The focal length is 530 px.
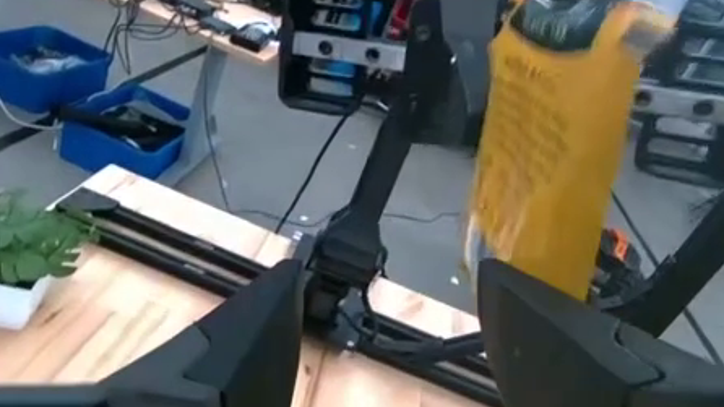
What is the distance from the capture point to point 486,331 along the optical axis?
0.101m

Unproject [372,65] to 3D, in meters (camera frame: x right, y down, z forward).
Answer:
(0.004, -0.058, 0.220)

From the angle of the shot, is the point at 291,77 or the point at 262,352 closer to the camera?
the point at 262,352

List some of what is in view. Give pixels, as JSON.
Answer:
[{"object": "packet", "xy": [534, 141]}]

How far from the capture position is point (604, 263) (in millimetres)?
2033

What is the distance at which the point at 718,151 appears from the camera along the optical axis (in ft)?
0.647

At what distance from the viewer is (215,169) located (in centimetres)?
256.9

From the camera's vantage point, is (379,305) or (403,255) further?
(403,255)

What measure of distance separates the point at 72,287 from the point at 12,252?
14.6 cm

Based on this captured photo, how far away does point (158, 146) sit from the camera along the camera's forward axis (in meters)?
2.241

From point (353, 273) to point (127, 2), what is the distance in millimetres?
1573

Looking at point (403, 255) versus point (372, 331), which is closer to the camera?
point (372, 331)

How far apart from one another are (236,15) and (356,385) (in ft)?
5.822

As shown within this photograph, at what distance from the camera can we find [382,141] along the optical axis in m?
0.610

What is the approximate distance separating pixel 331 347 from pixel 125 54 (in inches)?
118.03

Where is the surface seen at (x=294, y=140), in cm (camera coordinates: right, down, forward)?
(-41.3, -38.5, 319.0)

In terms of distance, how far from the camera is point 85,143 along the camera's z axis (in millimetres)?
2149

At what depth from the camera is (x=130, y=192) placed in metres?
0.797
